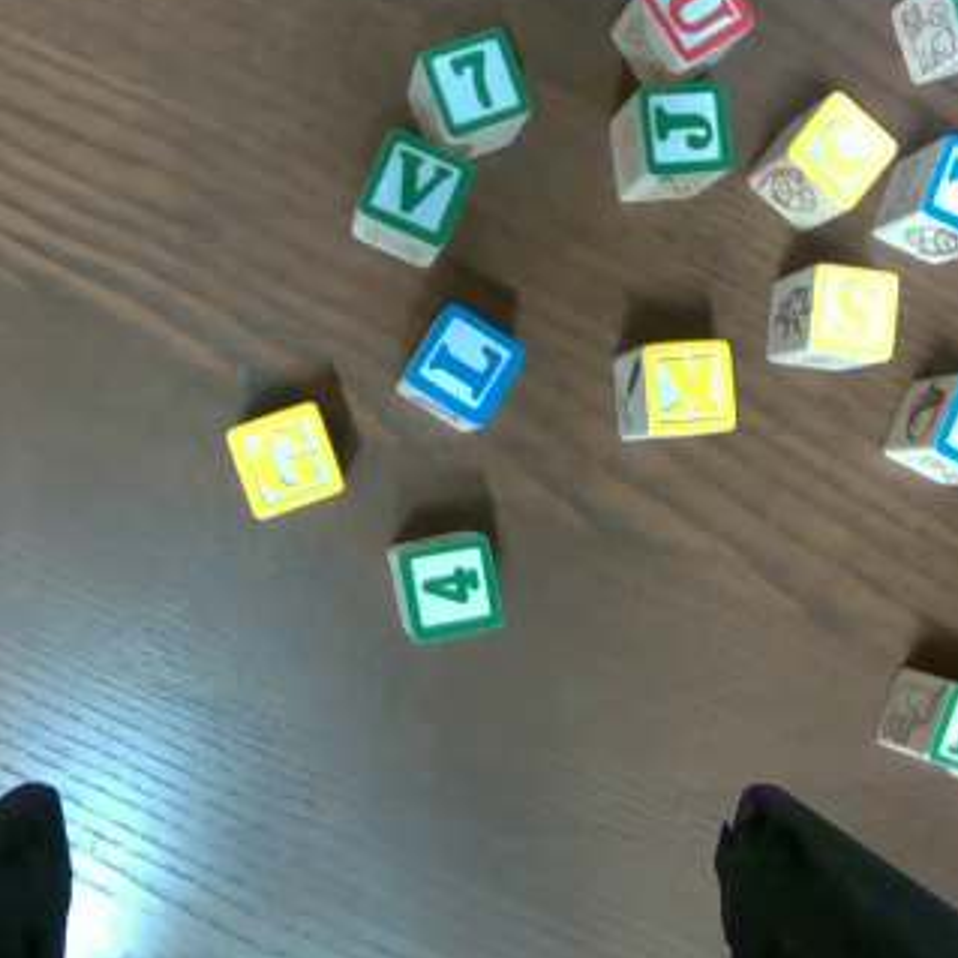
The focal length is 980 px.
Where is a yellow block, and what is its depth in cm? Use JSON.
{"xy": [283, 463], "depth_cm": 30.9}
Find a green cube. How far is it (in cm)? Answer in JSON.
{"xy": [445, 581], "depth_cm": 31.4}
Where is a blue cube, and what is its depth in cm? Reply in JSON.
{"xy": [463, 364], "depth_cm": 31.4}
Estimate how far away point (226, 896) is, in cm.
33.9
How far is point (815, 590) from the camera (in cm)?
35.9
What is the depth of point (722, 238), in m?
0.354
